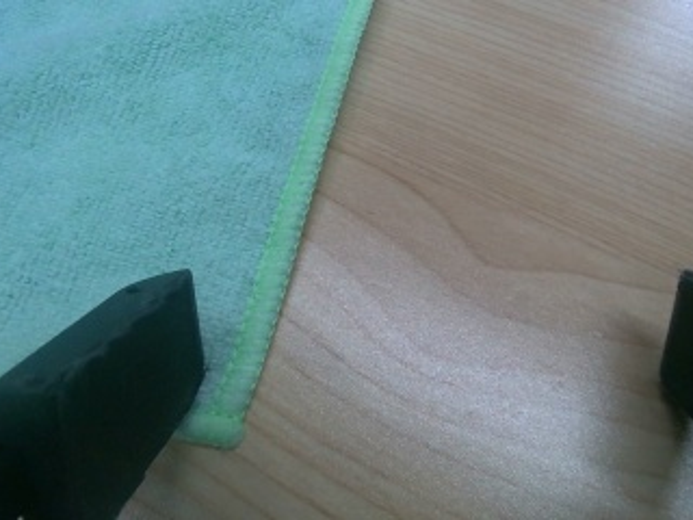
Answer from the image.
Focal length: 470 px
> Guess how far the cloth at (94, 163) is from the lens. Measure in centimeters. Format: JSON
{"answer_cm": 11.3}
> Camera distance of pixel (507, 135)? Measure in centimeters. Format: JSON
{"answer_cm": 12.1}
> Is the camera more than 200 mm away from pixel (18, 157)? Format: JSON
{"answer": false}
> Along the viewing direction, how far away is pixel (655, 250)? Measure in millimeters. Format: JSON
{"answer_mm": 103}
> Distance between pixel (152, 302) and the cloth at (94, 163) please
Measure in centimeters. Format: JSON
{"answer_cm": 5.5}
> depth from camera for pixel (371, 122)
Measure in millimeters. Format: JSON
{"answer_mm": 126}
